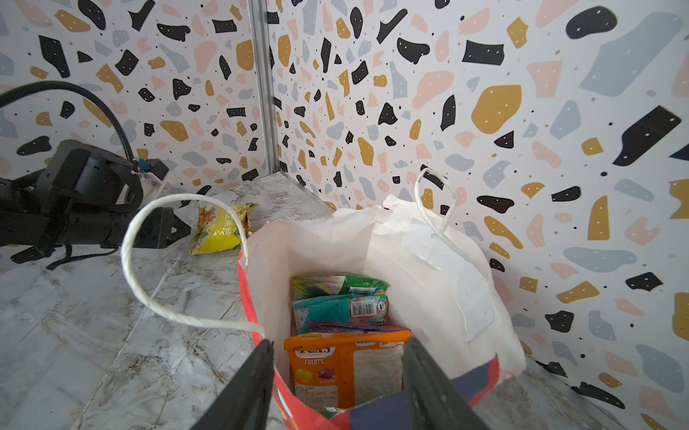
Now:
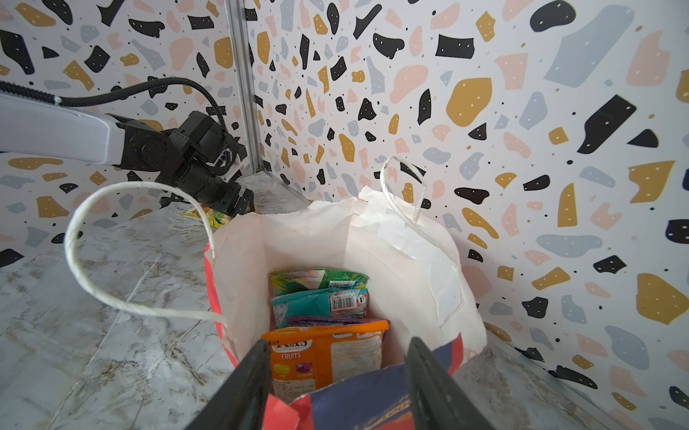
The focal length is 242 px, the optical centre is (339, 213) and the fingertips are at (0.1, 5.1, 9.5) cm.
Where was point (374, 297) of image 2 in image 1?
[393, 305]
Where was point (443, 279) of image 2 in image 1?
[471, 293]
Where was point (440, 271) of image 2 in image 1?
[468, 285]
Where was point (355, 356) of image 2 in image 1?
[377, 365]
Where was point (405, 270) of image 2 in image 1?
[428, 279]
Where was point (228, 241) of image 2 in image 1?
[257, 247]
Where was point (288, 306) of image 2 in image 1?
[308, 310]
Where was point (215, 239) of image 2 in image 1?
[248, 247]
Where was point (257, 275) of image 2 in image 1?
[280, 279]
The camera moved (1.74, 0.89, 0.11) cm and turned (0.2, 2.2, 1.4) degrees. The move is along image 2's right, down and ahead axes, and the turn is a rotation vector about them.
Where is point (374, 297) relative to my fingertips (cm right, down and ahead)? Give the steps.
Match in image 1: (393, 305)
Lens distortion: small
Corrected for the turn = (393, 305) rotated by (-0.2, -2.2, -1.4) degrees = (386, 304)
Disparity in x = 386 − 374 = 12 px
Pixels from centre = 386 − 339 = 47 px
Depth = (focal length × move right − pixels from centre × move ahead) / disparity = (242 × 1.74 − 47 × 0.11) / 12 = (421.08 − 5.17) / 12 = 415.91 / 12 = 34.7 cm
Right of the camera ≈ 5.0 cm
Down from the camera ≈ 11.3 cm
Offset = (right, down, depth) − fingertips = (5.0, 11.3, 34.7) − (0.1, 5.1, 9.5) = (4.9, 6.2, 25.2) cm
Would the fingertips close on that exact spot? no
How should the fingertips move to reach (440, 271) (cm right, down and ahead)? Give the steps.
Match in image 1: (468, 285)
Lens distortion: small
Corrected for the turn = (468, 285) rotated by (-0.2, -2.2, -1.4) degrees = (458, 282)
Disparity in x = 458 − 440 = 18 px
Pixels from centre = 458 − 339 = 119 px
Depth = (focal length × move right − pixels from centre × move ahead) / disparity = (242 × 1.74 − 119 × 0.11) / 18 = (421.08 − 13.09) / 18 = 407.99 / 18 = 22.7 cm
Right of the camera ≈ 9.5 cm
Down from the camera ≈ 5.1 cm
Offset = (right, down, depth) − fingertips = (9.5, 5.1, 22.7) − (0.1, 5.1, 9.5) = (9.4, 0.0, 13.2) cm
Would the fingertips close on that exact spot? no
